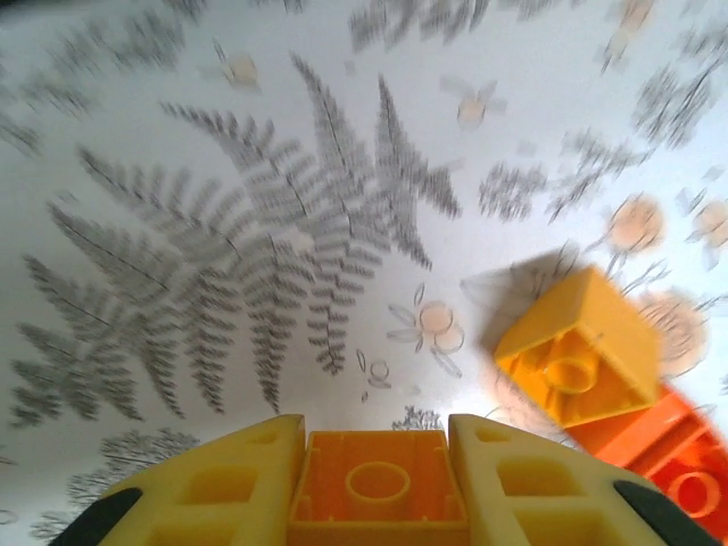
Tell me how far into the scene the yellow brick at [378, 493] sits, measured from the camera. In cm, please. Just the number.
7.8
Tell me how far into the scene the table at [229, 171] sits, measured from the camera. In cm, please. Just the number.
13.9
At what distance from the camera does the spot at pixel [441, 387] appear in cm? Just the number.
14.4
Find the distance between the spot at pixel [41, 183] and the camera. In cm, please. Just the number.
13.7
Estimate how far from the lens the spot at pixel [24, 408] is. In cm, please. Just the number.
13.8
Camera-to-spot at pixel [151, 358] range in cm? Just the number.
14.0
what depth is the spot at pixel [300, 264] at
In cm, please. Just the number.
14.1
